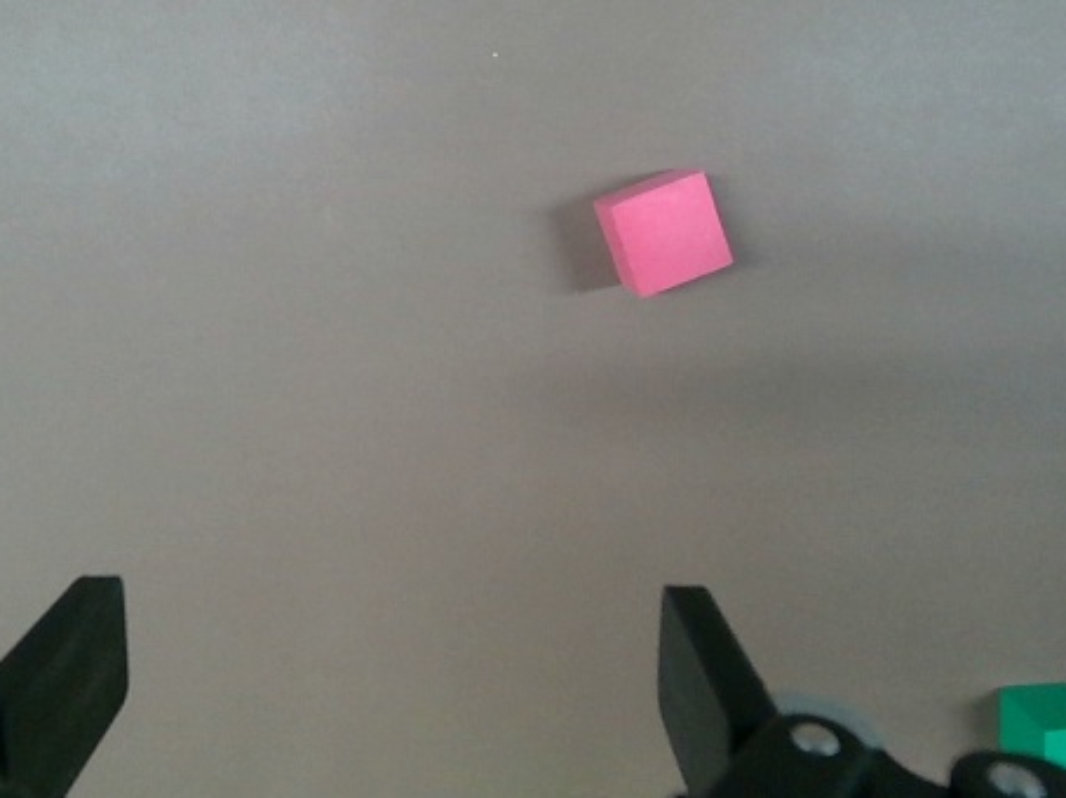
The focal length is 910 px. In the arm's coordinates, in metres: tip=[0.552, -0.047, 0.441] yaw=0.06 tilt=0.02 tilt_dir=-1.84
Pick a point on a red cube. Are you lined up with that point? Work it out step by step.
Red cube: at (660, 233)
Spot straight below the gripper: (441, 310)
Gap right in the image: about 0.132 m
Gap up in the image: about 0.051 m
Image right, in the arm's axes = (cos(yaw), sin(yaw)) = (cos(0.06), sin(0.06)) = (0.998, 0.060)
Image up, in the arm's axes = (-sin(yaw), cos(yaw)) = (-0.060, 0.998)
Move = gap right * image right + gap up * image up = 0.132 * (0.998, 0.060) + 0.051 * (-0.060, 0.998) = (0.129, 0.059) m
Target = tip + move = (0.552, -0.047) + (0.129, 0.059) = (0.681, 0.012) m
Distance to move = sqrt(0.129^2 + 0.059^2) = 0.142 m
Lined up (within 0.02 m)? 0.142 >= 0.02, so no
